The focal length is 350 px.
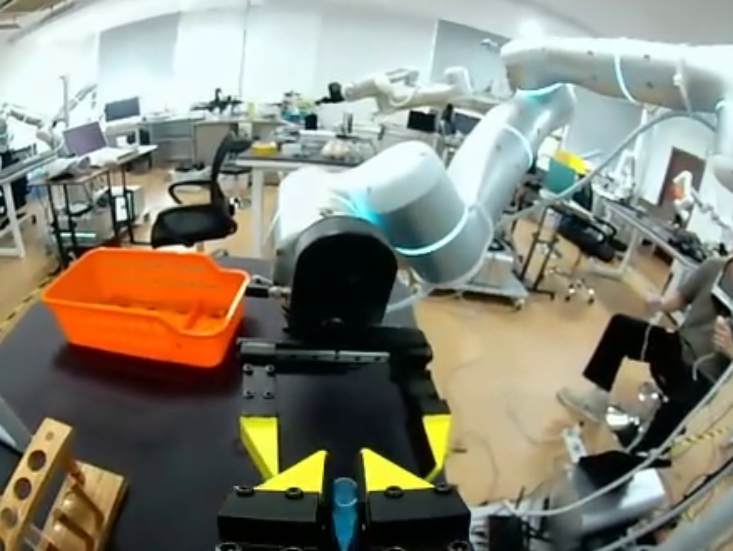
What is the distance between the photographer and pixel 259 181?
1.635 m

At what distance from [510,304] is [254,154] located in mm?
1785

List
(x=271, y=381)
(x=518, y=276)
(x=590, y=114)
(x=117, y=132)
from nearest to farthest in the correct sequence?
(x=271, y=381) → (x=518, y=276) → (x=117, y=132) → (x=590, y=114)

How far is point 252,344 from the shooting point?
0.725 ft

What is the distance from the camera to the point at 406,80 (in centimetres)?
228.9

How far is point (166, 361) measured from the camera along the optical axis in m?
0.396

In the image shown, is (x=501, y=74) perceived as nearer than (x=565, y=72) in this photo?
No

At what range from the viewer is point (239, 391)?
381mm

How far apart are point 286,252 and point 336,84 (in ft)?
5.365

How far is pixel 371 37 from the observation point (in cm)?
416.0

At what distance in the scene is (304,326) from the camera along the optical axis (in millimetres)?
244

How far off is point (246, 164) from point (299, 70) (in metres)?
3.695

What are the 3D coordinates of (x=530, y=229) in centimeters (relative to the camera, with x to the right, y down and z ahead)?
(188.4, -57.0, 378.1)

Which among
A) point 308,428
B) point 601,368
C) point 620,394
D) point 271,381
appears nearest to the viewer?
point 271,381

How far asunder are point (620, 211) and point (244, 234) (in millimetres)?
3374

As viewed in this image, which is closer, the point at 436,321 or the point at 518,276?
the point at 436,321

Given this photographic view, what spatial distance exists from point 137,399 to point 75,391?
3.85 inches

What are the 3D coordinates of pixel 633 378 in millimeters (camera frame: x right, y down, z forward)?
(1848, 619, 1847)

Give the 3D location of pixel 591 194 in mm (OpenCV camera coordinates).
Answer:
(1857, -723, 2459)

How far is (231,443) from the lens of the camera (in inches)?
12.49

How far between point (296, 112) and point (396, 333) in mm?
3812

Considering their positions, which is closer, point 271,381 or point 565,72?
point 271,381

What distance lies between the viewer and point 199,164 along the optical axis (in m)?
3.576
